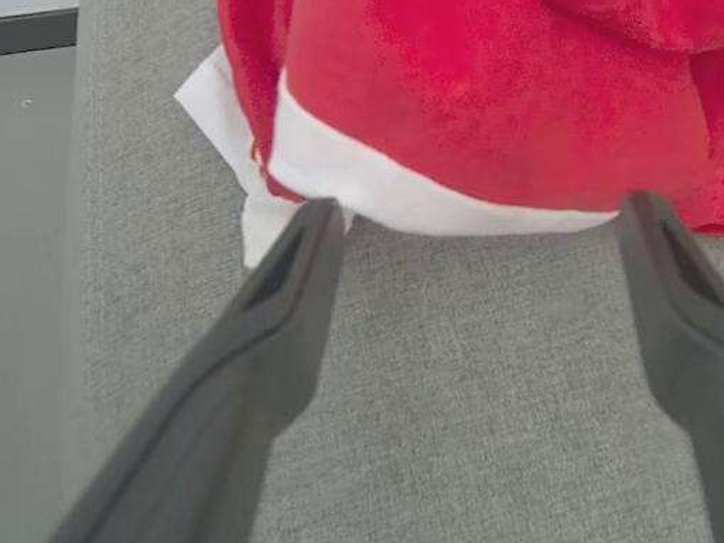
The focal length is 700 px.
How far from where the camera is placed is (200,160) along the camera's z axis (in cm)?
20.4

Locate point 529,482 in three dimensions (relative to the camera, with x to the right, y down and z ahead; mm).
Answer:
(38, 48, 163)

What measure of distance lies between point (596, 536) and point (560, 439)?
0.02 metres

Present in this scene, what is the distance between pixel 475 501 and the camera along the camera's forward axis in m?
0.16

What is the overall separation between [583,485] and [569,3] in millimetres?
107

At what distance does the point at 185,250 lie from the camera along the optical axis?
0.643 feet

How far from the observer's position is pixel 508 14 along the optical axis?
0.12 m

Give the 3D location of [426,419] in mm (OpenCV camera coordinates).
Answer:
(15, 34, 168)

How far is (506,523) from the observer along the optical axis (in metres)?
0.16

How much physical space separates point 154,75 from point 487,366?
13.6 cm

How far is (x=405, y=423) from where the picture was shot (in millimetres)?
168

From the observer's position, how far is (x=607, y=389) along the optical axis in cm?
16.6

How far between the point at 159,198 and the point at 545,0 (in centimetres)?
12.8

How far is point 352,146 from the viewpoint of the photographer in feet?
0.40

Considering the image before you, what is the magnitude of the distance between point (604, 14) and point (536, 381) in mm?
88

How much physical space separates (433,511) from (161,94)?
0.14m

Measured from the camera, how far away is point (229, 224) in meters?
0.19

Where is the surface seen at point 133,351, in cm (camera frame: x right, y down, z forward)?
(-5.9, 2.0, 19.5)
